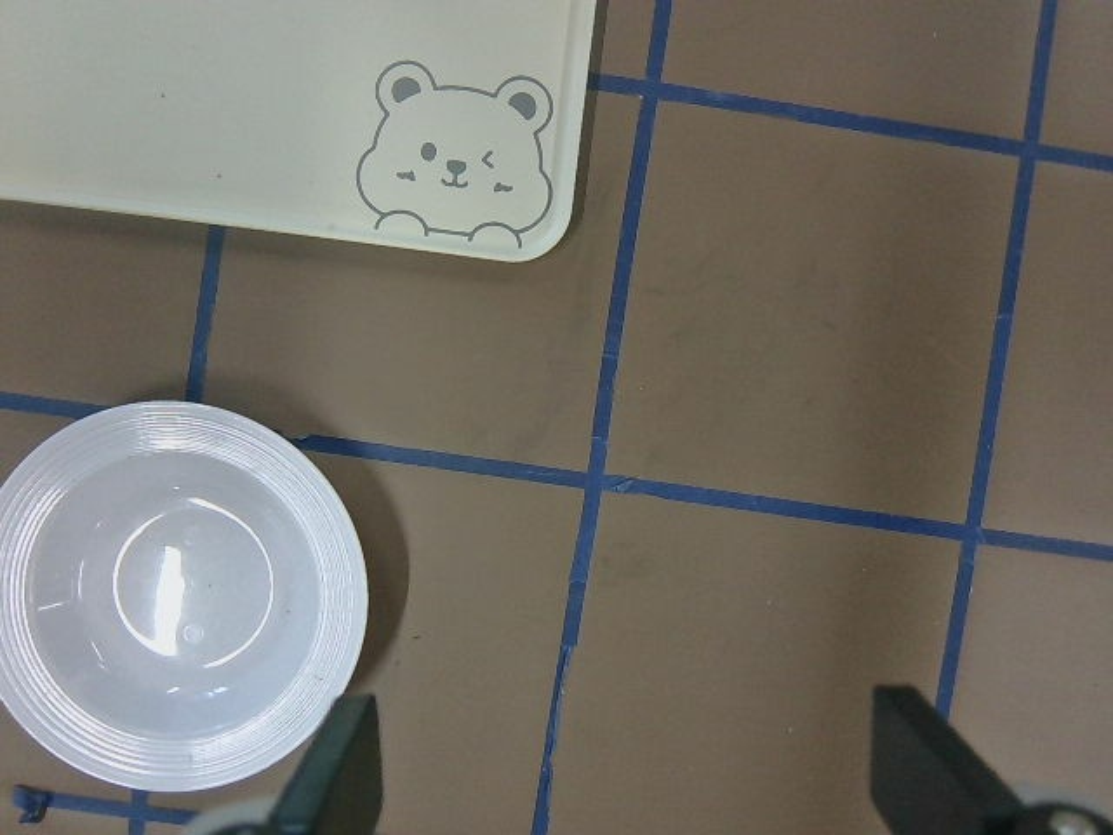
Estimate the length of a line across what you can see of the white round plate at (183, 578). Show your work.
Actual span ≈ 22.6 cm
Opposite edges: (183, 404), (183, 790)
Span in pixels = 790 - 404 = 386 px
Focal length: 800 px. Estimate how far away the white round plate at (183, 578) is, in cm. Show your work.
Depth = focal length · actual span / span in pixels = 800 · 22.6 / 386 = 46.8 cm
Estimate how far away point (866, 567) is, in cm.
50.2
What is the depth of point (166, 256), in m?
0.48
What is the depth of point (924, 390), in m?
0.50
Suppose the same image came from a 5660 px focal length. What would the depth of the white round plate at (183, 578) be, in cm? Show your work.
Depth = focal length · actual span / span in pixels = 5660 · 22.6 / 386 = 331.4 cm
